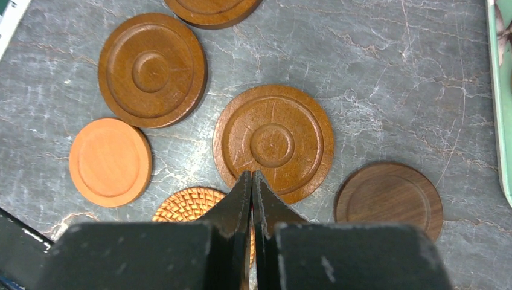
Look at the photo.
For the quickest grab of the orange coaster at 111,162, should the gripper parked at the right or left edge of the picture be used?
left
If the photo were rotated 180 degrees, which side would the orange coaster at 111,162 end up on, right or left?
right
